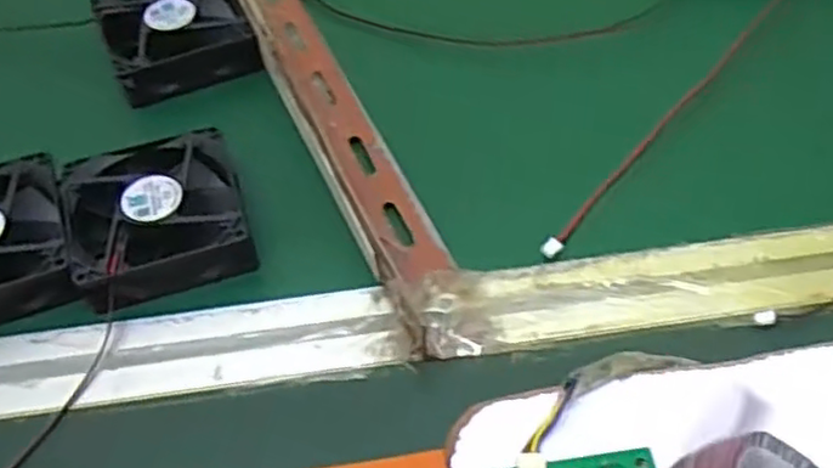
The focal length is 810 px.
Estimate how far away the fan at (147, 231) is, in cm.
39.9
